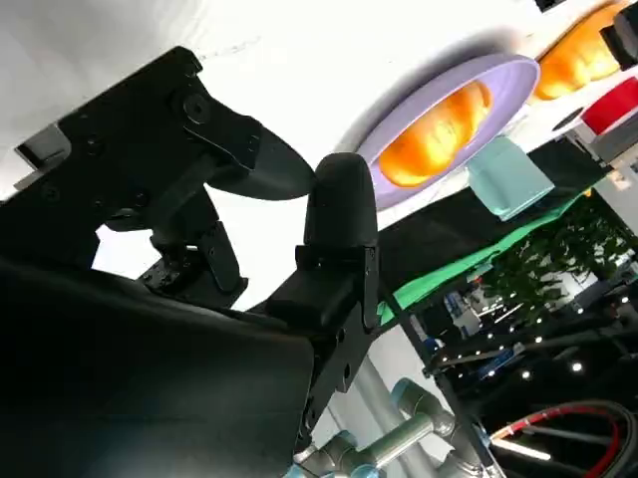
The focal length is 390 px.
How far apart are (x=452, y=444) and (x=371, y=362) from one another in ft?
1.683

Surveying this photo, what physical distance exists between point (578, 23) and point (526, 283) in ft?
14.782

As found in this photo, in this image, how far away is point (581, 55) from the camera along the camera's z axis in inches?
13.44

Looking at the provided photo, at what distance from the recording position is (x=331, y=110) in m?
0.246

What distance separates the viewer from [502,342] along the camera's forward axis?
4615mm

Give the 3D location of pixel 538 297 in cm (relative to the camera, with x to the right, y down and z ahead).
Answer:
(242.6, 60.7, 429.2)

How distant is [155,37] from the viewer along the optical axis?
14.1cm

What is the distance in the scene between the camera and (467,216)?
3.362 ft

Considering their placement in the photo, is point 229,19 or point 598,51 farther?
point 598,51

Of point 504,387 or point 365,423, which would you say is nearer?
point 365,423

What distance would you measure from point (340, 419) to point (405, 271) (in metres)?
1.185

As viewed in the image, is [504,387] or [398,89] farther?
[504,387]

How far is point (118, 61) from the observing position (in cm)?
14.2

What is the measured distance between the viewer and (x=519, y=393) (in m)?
4.508

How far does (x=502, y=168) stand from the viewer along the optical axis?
0.507m

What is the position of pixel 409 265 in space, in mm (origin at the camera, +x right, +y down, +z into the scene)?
(227, 58, 991)

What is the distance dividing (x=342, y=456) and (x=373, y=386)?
0.716 m

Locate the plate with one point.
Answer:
(508, 71)
